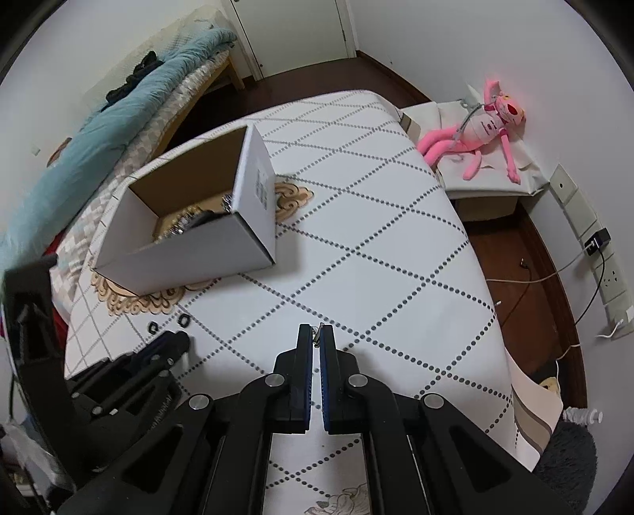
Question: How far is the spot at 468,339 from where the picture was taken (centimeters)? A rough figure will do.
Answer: 14 centimeters

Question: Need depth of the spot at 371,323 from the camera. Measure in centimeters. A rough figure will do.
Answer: 16 centimeters

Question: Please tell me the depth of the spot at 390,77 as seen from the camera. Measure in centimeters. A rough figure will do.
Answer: 119 centimeters

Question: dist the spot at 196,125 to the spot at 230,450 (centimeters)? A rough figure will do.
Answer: 199 centimeters

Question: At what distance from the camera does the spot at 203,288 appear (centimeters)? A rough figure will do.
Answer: 21 centimeters

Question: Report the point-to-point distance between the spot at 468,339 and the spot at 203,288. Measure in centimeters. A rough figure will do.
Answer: 22 centimeters

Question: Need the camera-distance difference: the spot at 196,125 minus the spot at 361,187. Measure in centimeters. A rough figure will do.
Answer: 122 centimeters

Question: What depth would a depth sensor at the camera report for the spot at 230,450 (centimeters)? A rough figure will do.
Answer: 4 centimeters

